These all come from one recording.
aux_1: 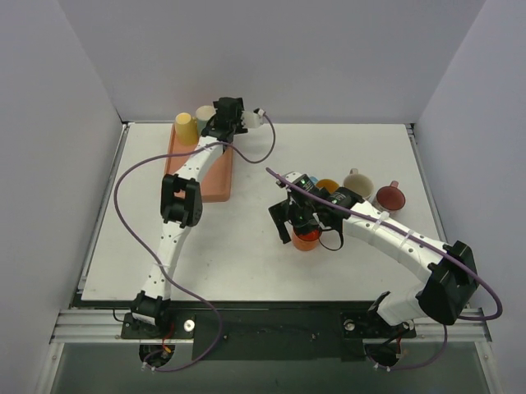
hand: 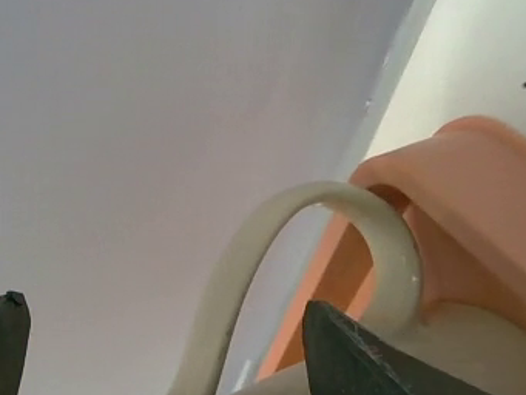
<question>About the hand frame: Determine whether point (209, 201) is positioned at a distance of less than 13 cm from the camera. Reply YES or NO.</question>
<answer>NO</answer>
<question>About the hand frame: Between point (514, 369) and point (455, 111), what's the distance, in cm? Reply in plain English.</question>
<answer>Close to 8.0 cm.</answer>
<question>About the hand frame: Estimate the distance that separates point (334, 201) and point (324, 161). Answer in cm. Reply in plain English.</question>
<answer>Somewhere around 11.7 cm.</answer>
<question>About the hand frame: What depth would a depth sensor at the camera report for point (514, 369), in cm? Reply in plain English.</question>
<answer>15.5 cm.</answer>
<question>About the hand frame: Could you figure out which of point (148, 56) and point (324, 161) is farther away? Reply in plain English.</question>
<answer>Point (324, 161).</answer>
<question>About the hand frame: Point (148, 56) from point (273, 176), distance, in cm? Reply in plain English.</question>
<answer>It comes to 9.3 cm.</answer>
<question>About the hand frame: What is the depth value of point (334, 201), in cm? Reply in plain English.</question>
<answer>Estimated at 16.5 cm.</answer>
